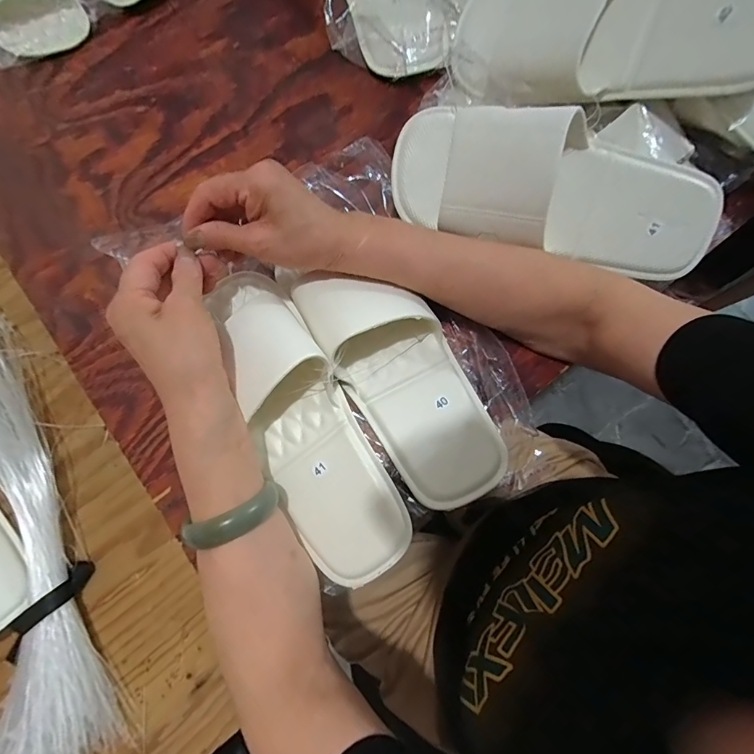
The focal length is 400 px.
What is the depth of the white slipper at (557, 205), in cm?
32.6
